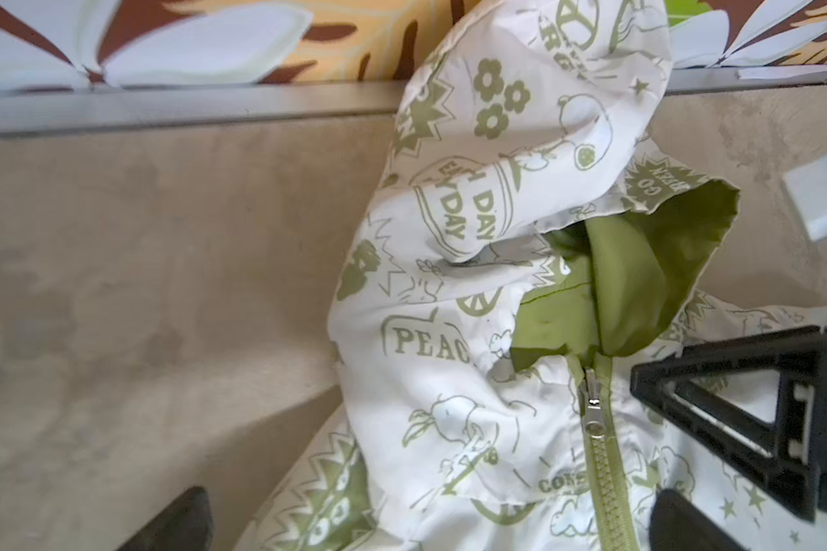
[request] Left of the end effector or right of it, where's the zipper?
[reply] right
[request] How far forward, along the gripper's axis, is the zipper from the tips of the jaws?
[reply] 3.3 inches
